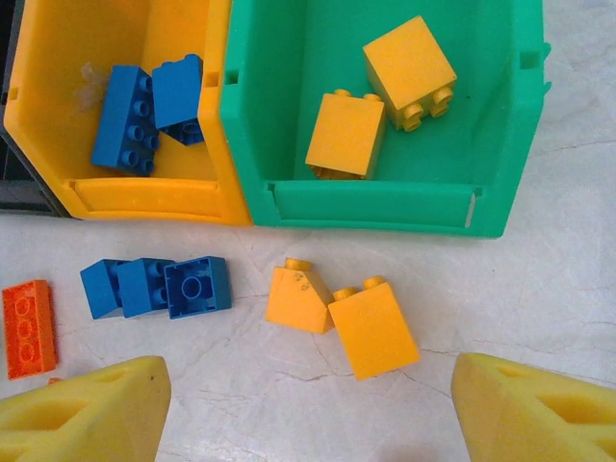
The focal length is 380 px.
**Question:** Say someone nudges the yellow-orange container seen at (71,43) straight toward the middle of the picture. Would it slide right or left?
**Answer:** right

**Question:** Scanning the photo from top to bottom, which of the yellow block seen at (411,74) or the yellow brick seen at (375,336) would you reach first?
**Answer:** the yellow block

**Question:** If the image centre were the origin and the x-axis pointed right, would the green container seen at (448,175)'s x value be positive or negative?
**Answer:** positive

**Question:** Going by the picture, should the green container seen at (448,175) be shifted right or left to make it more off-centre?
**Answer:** right

